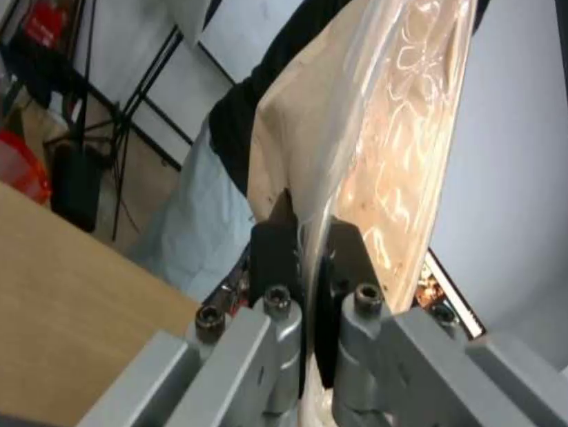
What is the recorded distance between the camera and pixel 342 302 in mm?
104

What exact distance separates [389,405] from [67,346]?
0.473 m

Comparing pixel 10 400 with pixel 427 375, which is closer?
pixel 427 375

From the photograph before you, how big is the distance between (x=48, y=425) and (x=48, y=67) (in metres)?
1.768

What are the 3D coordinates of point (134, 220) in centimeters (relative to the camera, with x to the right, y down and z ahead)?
(-89.9, 2.9, 196.3)

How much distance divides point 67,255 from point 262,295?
1.721 ft

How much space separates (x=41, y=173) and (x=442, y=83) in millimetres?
1191

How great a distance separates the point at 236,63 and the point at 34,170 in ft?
5.455

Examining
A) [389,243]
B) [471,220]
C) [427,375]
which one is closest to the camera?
[427,375]

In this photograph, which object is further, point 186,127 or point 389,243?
point 186,127

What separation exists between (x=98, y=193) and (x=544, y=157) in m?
3.781

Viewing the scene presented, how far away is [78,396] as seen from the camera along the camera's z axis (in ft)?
1.326

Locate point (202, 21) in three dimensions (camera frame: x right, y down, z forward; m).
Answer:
(-0.355, -0.625, 1.443)

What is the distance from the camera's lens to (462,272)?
3682 millimetres

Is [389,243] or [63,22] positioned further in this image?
[63,22]

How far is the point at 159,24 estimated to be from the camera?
8.438 ft

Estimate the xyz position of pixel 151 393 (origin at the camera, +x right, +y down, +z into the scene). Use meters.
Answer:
(-0.029, 0.029, 0.070)

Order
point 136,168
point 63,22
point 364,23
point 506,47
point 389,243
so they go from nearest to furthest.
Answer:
point 364,23 < point 389,243 < point 63,22 < point 136,168 < point 506,47

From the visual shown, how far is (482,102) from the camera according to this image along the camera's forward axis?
9.752 ft

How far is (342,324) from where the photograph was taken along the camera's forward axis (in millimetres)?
98

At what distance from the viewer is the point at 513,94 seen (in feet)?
9.734

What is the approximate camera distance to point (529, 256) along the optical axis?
3.698 meters

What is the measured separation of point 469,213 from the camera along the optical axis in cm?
345.3
